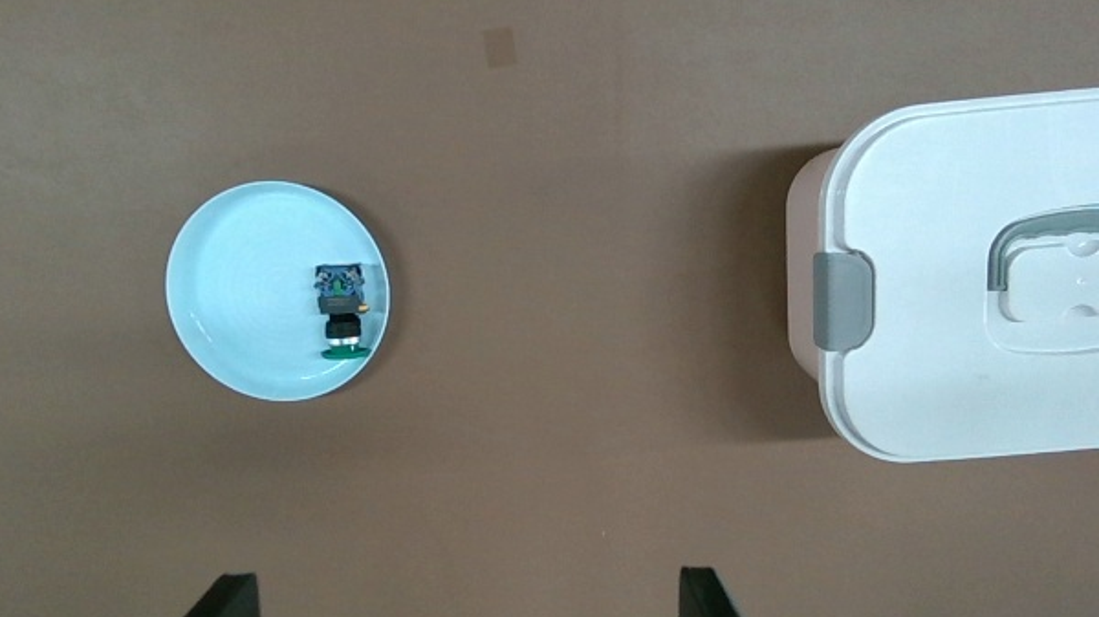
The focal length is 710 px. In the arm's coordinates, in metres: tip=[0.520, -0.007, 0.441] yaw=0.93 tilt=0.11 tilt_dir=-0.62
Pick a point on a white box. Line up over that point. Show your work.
White box: at (953, 231)
Where the gripper would land: (505, 280)
Error right in the picture ≈ 0.287 m
Error up in the picture ≈ 0.048 m
Picture right, in the arm's axes = (cos(yaw), sin(yaw)) = (cos(0.93), sin(0.93)) = (0.598, 0.802)
Picture up, in the arm's axes = (-sin(yaw), cos(yaw)) = (-0.802, 0.598)
Move = error right × picture right + error up × picture up = 0.287 × (0.598, 0.802) + 0.048 × (-0.802, 0.598) = (0.133, 0.259) m
Target = tip + move = (0.520, -0.007) + (0.133, 0.259) = (0.653, 0.252) m
Distance to move = √(0.133² + 0.259²) = 0.291 m
Already lined up (within 0.02 m)? 0.291 ≥ 0.02, so no
